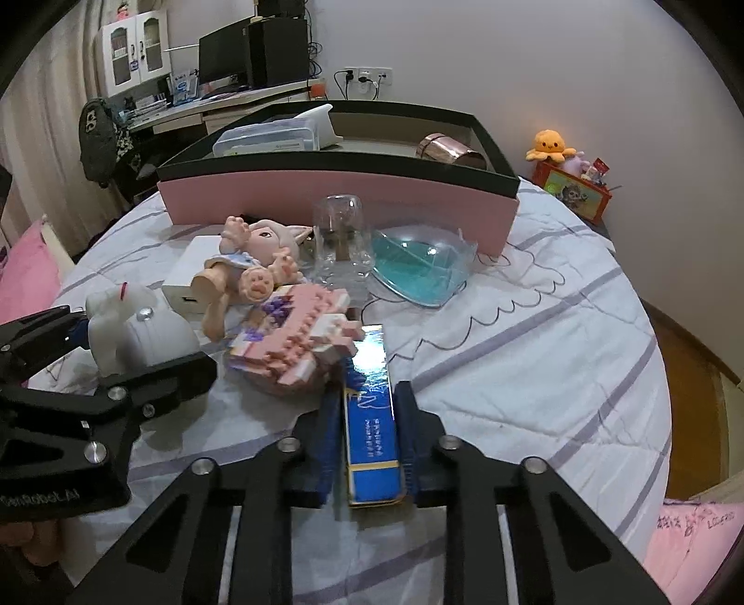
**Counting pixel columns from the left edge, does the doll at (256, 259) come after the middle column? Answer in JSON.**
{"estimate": "no"}

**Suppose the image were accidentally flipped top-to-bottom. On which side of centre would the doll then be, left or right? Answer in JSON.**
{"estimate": "left"}

